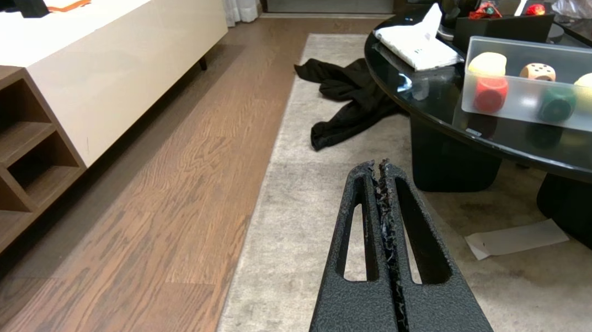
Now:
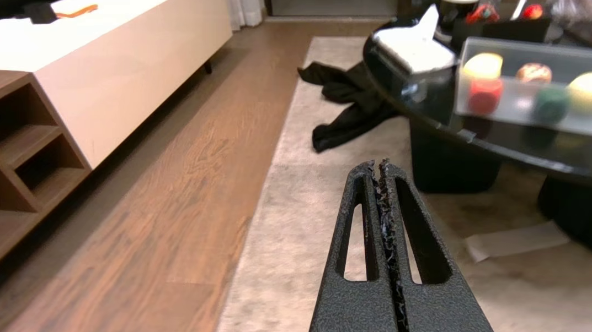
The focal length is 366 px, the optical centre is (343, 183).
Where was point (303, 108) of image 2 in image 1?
[301, 106]
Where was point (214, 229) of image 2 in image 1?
[212, 228]
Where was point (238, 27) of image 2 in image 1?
[233, 23]
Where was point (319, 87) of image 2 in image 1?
[316, 85]
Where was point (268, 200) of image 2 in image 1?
[267, 199]
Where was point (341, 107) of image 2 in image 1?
[339, 105]
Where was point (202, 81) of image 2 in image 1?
[198, 77]
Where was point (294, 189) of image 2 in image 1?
[293, 187]
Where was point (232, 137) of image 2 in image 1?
[229, 135]
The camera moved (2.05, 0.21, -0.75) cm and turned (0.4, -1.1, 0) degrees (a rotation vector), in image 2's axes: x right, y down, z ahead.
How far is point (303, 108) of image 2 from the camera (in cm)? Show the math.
In image 1: (301, 106)
Lens distortion: small
Without the rotation = (301, 106) rotated by (-0.4, 1.1, 0) degrees = (308, 109)
Parallax in x = 308 − 303 = 5 px, too small to triangulate
Depth by eye ≈ 151.4 cm
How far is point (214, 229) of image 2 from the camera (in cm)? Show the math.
In image 1: (212, 228)
Lens distortion: small
Without the rotation = (212, 228) rotated by (-0.4, 1.1, 0) degrees = (220, 230)
Parallax in x = 220 − 214 = 6 px, too small to triangulate
Depth by eye ≈ 100.5 cm
